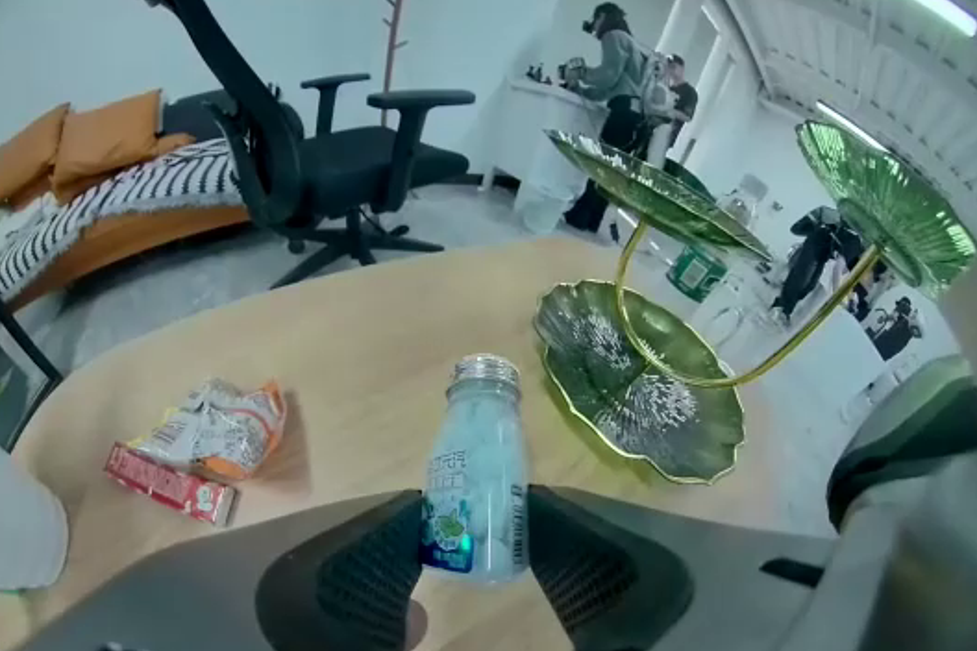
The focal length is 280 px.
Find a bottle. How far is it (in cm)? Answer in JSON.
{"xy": [474, 489], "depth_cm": 8.9}
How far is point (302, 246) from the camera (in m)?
1.020
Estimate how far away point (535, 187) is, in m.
1.434
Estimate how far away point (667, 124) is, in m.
1.097
